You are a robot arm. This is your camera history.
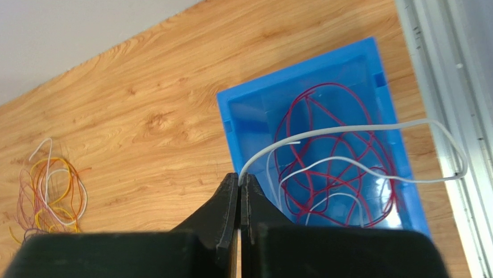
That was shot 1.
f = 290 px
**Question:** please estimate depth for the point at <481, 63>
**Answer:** 32.3 centimeters

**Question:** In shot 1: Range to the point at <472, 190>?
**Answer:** 32.9 centimeters

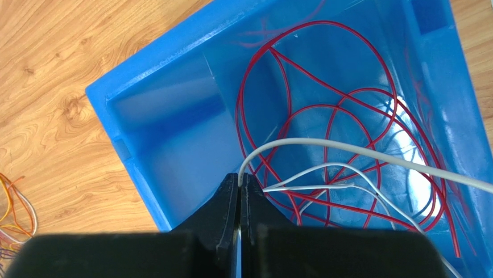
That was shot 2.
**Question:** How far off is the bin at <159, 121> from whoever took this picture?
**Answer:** 16.7 centimeters

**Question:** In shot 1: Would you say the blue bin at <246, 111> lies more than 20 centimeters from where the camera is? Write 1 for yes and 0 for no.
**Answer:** 1

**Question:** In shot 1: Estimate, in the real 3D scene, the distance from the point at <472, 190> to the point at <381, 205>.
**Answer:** 10.2 centimeters

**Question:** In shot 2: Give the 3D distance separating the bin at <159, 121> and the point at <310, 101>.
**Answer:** 11.1 centimeters

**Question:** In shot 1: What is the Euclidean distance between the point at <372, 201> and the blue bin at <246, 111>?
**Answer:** 18.2 centimeters

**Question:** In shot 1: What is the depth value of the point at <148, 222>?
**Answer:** 46.7 centimeters

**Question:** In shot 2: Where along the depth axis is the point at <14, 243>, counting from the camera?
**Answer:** 47.4 centimeters

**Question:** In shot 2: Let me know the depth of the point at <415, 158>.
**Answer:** 19.9 centimeters

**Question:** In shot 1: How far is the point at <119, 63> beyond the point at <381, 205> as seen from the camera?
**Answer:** 15.5 centimeters

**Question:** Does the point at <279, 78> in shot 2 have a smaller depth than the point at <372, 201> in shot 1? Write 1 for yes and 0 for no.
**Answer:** 1

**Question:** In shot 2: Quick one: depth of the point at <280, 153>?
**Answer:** 23.4 centimeters

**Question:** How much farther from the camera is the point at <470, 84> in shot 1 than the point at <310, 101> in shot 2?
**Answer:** 12.1 centimeters

